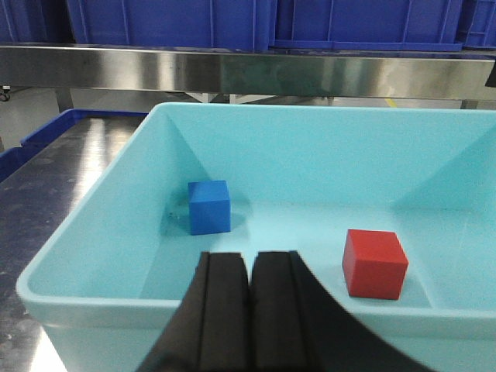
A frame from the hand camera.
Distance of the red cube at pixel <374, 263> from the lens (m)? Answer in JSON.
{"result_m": 0.255}
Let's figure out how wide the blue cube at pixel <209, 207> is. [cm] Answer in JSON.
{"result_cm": 3.5}
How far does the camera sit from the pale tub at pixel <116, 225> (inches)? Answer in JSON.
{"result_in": 9.3}
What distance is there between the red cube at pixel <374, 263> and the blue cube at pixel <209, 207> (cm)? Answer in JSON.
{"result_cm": 13.9}
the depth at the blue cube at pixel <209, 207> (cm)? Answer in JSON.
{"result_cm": 32.4}
